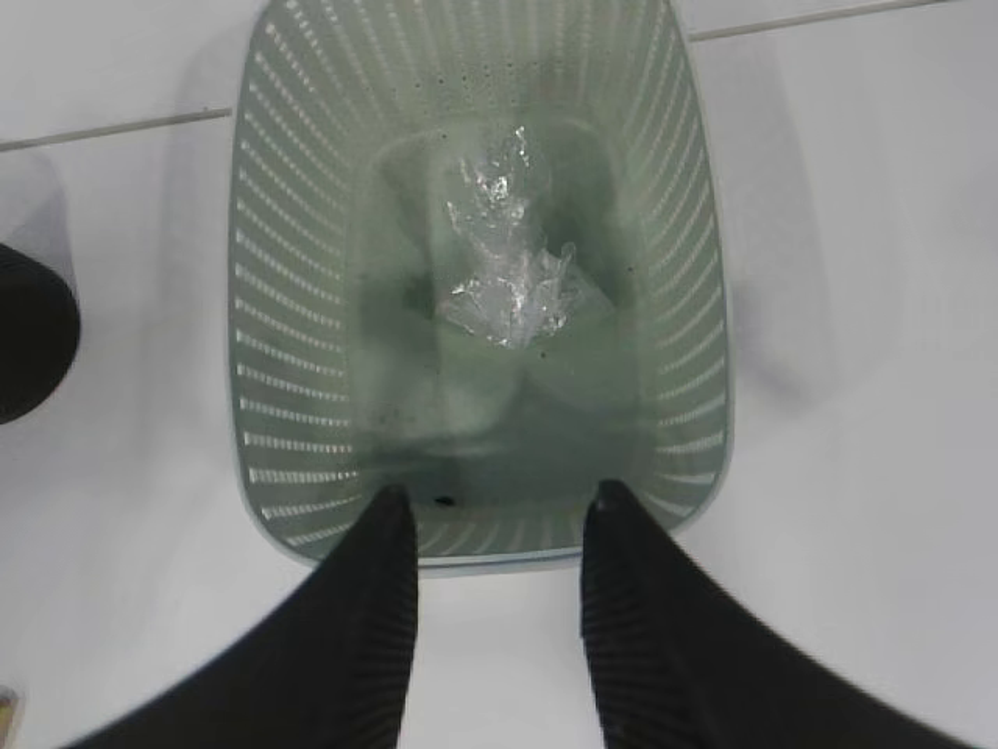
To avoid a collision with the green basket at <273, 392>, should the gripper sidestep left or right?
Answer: Right.
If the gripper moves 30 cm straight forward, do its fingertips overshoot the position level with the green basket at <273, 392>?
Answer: Yes.
